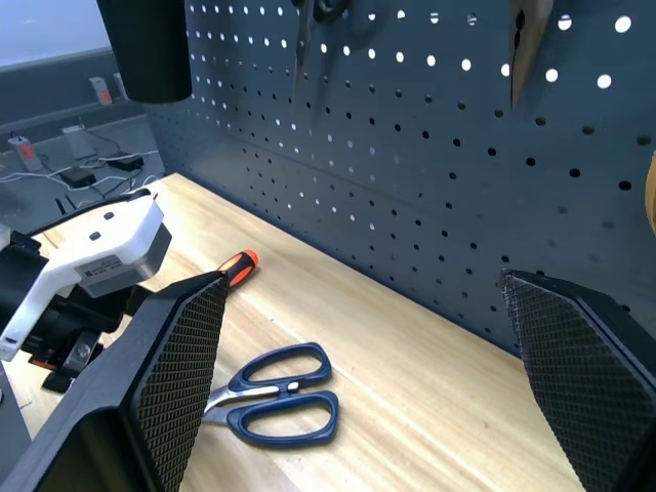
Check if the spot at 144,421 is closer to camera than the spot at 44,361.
yes
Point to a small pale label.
101,269
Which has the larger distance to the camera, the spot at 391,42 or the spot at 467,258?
spot at 467,258
